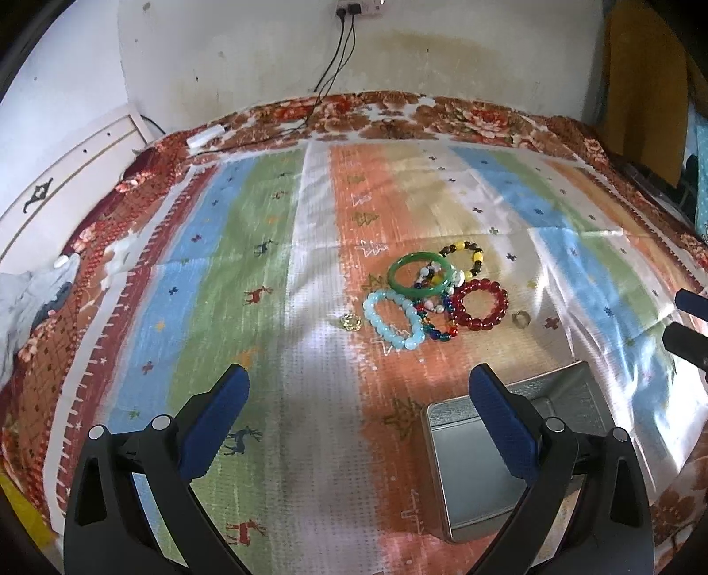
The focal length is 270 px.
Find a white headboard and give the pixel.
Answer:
[66, 176]

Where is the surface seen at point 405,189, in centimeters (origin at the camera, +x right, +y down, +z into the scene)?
(8.3, -18.3, 45.4)

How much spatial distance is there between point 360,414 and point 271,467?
0.086 m

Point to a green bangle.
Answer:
[419, 274]

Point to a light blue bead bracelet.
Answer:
[393, 319]

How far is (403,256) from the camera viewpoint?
331 mm

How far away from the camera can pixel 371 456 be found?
0.599 feet

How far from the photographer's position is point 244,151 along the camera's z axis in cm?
63.9

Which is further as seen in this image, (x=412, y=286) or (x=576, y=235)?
(x=576, y=235)

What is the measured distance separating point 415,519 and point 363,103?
1042 mm

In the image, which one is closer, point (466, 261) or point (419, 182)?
point (466, 261)

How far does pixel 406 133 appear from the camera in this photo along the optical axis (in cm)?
68.5

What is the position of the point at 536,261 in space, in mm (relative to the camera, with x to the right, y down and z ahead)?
(248, -43, 322)

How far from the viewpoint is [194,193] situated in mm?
498

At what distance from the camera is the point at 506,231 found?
1.208ft

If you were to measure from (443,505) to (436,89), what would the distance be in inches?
45.26

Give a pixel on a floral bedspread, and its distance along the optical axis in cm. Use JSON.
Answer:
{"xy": [442, 115], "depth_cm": 75.2}

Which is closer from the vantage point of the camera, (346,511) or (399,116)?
(346,511)

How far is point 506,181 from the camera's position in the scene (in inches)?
19.49

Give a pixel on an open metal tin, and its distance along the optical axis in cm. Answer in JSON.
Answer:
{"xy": [500, 477], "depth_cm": 15.8}

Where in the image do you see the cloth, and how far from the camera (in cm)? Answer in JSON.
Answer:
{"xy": [288, 309], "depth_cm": 28.0}

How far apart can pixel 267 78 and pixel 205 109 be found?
28.0 cm

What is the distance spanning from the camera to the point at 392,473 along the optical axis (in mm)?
172
